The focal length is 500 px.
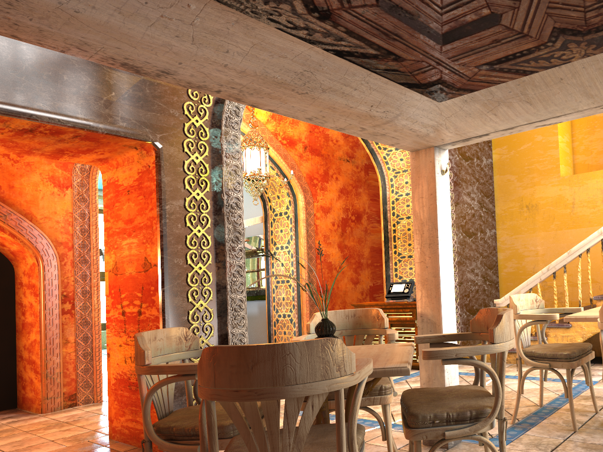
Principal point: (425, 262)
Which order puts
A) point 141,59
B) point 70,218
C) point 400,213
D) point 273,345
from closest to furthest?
point 273,345, point 141,59, point 70,218, point 400,213

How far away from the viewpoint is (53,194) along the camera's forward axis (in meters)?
6.48

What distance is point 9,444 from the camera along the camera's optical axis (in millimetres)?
4961

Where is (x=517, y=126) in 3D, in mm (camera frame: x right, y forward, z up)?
(681, 3692, 999)

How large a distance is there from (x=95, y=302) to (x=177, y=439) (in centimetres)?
507

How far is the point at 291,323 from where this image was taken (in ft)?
32.7

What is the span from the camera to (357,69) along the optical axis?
109 inches

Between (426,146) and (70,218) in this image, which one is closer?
(426,146)

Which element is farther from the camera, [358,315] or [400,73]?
[358,315]

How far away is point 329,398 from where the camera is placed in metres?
3.45

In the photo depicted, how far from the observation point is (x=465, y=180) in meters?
8.76

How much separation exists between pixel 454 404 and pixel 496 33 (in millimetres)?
1961

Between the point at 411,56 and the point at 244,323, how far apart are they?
128 inches

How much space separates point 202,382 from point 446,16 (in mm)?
1874

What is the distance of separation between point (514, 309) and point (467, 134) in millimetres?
1717

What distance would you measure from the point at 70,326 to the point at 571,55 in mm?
6875

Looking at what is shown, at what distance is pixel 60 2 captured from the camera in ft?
5.99

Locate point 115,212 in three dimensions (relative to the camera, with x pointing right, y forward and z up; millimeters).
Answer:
(-2987, 4871, 478)

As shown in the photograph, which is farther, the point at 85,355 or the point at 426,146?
the point at 85,355

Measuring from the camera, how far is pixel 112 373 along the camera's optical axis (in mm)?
4911

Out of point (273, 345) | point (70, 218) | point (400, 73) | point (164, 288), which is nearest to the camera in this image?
point (273, 345)

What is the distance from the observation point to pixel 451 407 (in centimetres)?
277

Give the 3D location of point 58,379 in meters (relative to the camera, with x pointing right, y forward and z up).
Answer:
(-4.61, 6.38, -1.50)
